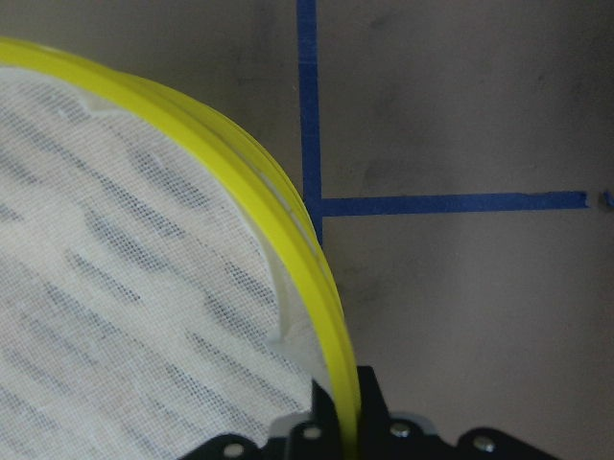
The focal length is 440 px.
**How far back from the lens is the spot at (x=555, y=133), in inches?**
9.5

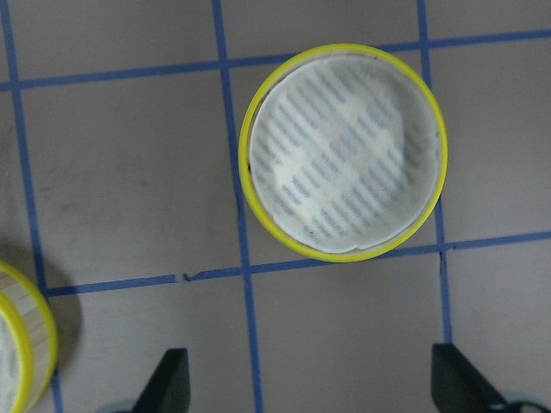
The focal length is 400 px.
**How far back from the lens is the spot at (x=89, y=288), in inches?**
18.5

